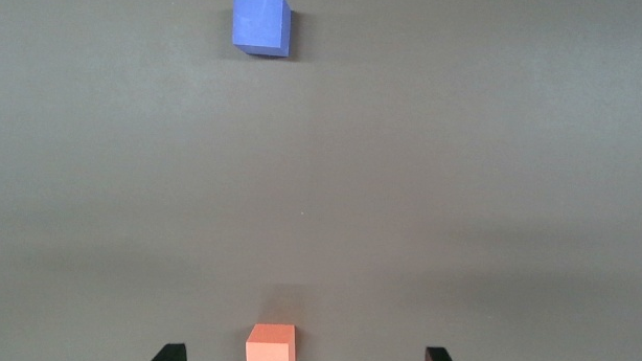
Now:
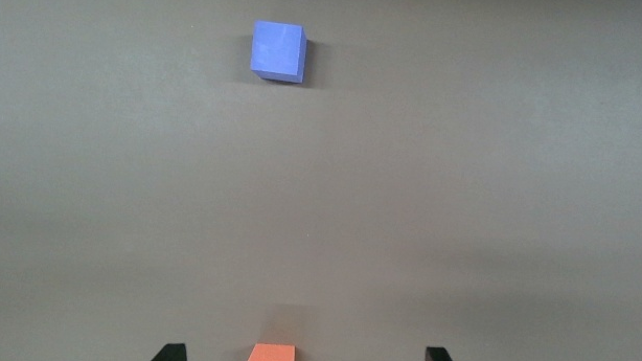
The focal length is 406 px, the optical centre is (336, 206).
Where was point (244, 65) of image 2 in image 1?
[227, 40]
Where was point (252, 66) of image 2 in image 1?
[234, 41]
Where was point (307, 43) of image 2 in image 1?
[291, 14]
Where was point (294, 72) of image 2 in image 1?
[278, 45]
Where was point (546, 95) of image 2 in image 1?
[543, 57]
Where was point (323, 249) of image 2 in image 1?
[318, 227]
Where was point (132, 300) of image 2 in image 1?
[130, 285]
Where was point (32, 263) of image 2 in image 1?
[30, 251]
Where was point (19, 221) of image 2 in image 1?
[14, 210]
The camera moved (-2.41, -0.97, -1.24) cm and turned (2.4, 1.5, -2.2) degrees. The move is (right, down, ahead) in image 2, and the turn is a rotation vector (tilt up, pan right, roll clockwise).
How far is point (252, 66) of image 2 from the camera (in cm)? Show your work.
Same point in image 1: (234, 41)
Lens distortion: small
Without the rotation = (234, 41) rotated by (-2.4, -1.5, 2.2) degrees = (230, 56)
Shift in x = 230 - 252 = -22 px
Pixels from centre = 230 - 336 = -106 px
Depth = (focal length * move right - pixels from centre * move ahead) / shift = (406 * (-2.41) - (-106) * (-1.24)) / (-22) = (-978.46 - 131.44) / (-22) = -1109.9 / (-22) = 50.5 cm
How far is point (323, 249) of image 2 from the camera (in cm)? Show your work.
Same point in image 1: (318, 227)
Lens distortion: small
Without the rotation = (318, 227) rotated by (-2.4, -1.5, 2.2) degrees = (306, 243)
Shift in x = 306 - 323 = -17 px
Pixels from centre = 306 - 336 = -30 px
Depth = (focal length * move right - pixels from centre * move ahead) / shift = (406 * (-2.41) - (-30) * (-1.24)) / (-17) = (-978.46 - 37.2) / (-17) = -1015.66 / (-17) = 59.7 cm
